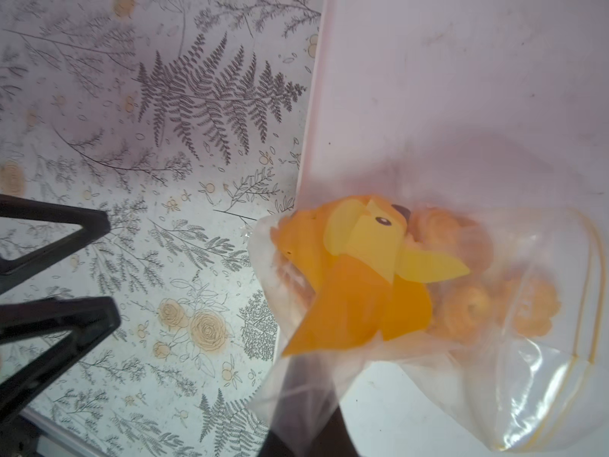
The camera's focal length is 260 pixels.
how far is it the point at (477, 195) to the point at (100, 206)
Report lengths in inches. Roughly is fine. Tell me briefly.
Roughly 14 in.
Any white tray in view? Write 1 for yes and 0 for no.
1
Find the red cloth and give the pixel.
I can't answer that: there isn't a red cloth in the photo.
Which is the closer of the two, the point at (45, 87) or the point at (394, 116)? Tell me briefly.
Going with the point at (394, 116).
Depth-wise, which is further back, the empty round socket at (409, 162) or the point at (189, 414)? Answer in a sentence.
This photo doesn't show any empty round socket.
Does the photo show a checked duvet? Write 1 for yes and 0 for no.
0
